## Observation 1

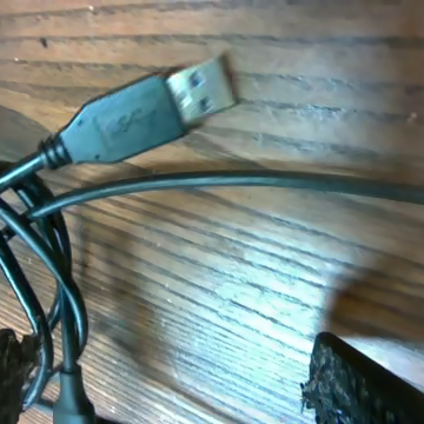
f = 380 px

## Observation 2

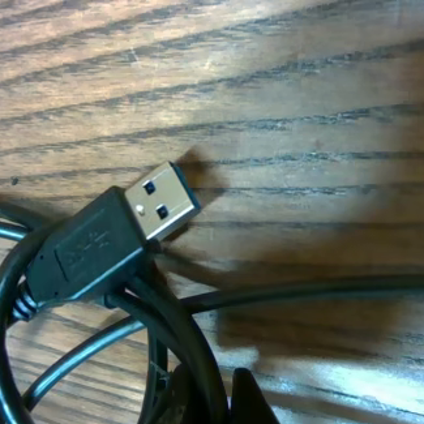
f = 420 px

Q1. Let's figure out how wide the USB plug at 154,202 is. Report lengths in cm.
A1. 1.7 centimetres

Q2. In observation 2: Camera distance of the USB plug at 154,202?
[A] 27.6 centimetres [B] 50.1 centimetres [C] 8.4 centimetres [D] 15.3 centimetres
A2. C

